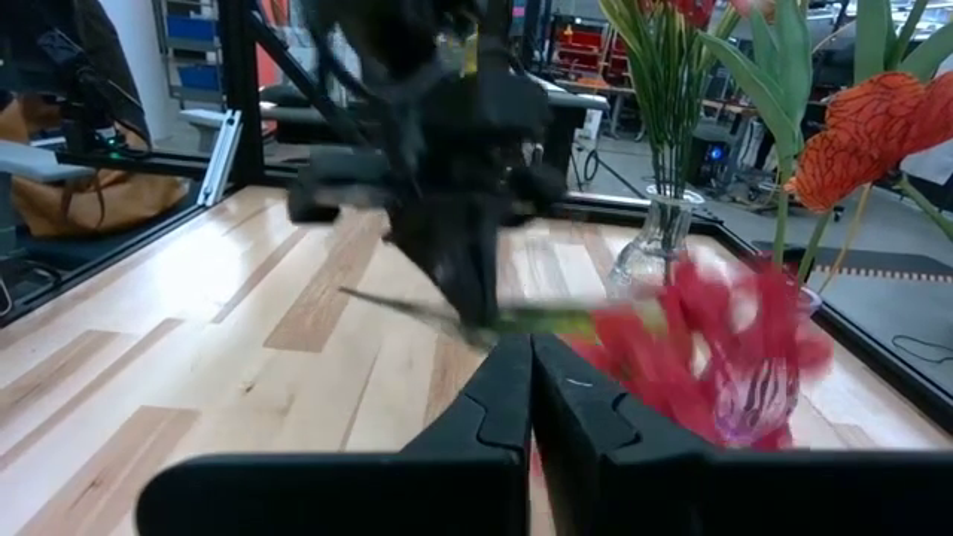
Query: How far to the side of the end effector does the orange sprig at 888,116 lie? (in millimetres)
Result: right: 168
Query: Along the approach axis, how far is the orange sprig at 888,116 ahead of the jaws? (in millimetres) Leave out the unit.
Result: 129
